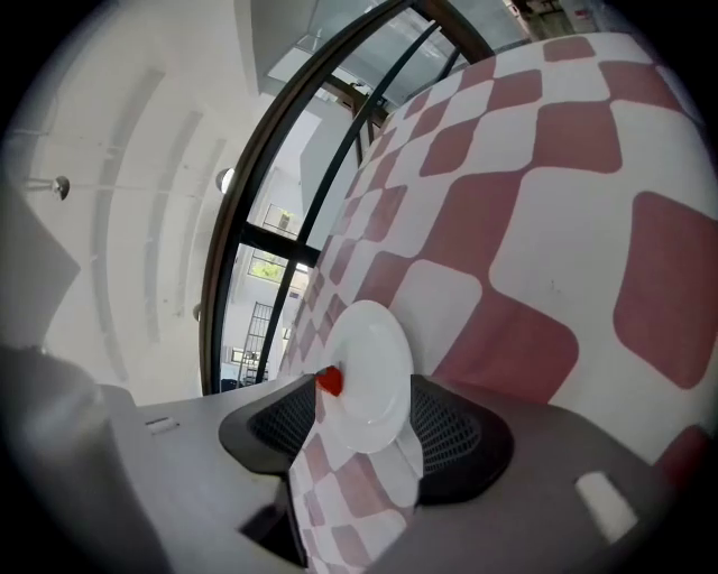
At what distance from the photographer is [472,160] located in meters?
0.114

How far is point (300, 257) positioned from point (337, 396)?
15.55 inches

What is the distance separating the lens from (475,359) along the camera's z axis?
0.085 metres

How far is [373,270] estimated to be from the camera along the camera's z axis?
20.3cm

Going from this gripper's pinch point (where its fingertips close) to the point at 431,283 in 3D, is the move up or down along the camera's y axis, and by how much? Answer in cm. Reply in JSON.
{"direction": "up", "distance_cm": 5.7}

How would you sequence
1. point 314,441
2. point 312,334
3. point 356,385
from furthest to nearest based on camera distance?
1. point 312,334
2. point 314,441
3. point 356,385

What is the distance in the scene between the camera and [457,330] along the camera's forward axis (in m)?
0.101

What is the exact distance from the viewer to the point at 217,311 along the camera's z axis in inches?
16.44

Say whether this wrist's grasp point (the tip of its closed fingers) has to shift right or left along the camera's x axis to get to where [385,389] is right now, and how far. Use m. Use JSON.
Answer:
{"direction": "right", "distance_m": 0.028}

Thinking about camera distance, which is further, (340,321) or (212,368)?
(212,368)

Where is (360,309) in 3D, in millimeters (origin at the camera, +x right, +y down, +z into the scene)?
(0, 24, 188)

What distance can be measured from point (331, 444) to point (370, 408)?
0.105m

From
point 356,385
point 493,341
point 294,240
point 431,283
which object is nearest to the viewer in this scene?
point 493,341

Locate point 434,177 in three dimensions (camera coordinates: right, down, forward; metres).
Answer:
(0.078, -0.117, 0.151)

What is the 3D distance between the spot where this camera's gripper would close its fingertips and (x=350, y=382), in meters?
0.088

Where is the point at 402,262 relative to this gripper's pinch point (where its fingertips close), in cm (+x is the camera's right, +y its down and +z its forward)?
(4.8, -7.8, 5.6)

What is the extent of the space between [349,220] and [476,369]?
0.310 m

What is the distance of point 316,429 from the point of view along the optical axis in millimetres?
209

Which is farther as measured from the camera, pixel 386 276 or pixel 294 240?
pixel 294 240

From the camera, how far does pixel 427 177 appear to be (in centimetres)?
16.0

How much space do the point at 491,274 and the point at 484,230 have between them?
0.033 m

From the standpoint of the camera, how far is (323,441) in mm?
187

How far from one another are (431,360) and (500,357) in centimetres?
4.7

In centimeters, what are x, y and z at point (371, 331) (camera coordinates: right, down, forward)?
(1.2, 4.3, 16.8)

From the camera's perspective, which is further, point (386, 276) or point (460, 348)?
point (386, 276)

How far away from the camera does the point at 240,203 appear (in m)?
0.354

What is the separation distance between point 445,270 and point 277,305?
0.512 metres
